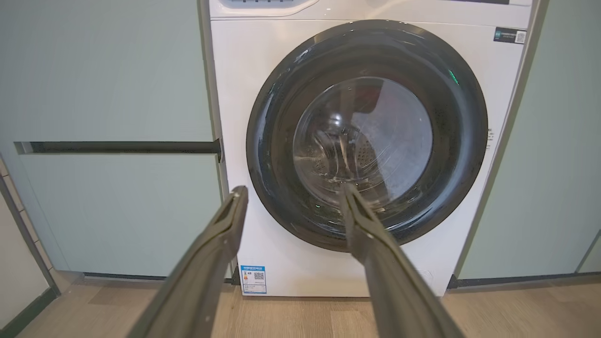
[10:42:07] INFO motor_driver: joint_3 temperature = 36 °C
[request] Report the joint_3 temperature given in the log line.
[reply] The joint_3 temperature is 36 °C.
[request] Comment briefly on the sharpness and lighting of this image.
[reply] Fairly even indoor light, slightly soft focus.
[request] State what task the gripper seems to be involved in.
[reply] The gripper seems to be approaching a front-loading washing machine, perhaps to open it or handle laundry.
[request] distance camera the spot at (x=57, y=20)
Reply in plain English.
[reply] That's 41.5 centimetres.
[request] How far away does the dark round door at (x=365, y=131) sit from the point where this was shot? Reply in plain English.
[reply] Somewhere near 50.9 centimetres.
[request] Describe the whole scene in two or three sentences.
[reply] A white front-loading washing machine with a dark round door stands between pale green cabinet panels on a light wood-look floor. Two dark gripper fingers reach in from the bottom of the view, pointing toward the machine. A blue and white label is stuck near the machine's lower left corner.
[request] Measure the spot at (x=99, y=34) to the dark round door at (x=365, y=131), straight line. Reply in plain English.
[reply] Straight line: 56.9 centimetres.
